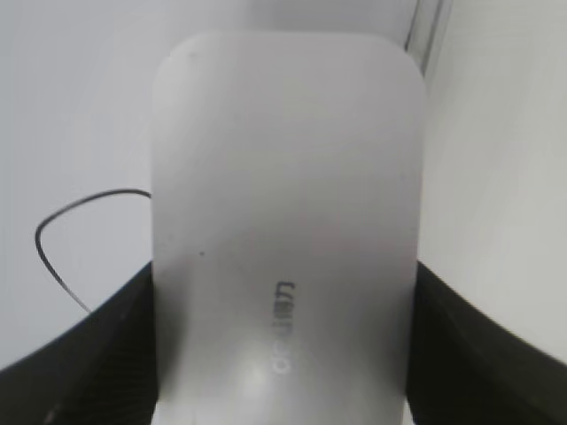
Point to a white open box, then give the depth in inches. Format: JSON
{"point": null, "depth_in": null}
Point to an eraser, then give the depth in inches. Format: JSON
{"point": [284, 204], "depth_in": 3.7}
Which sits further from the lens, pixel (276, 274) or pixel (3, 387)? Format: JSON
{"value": "pixel (276, 274)"}
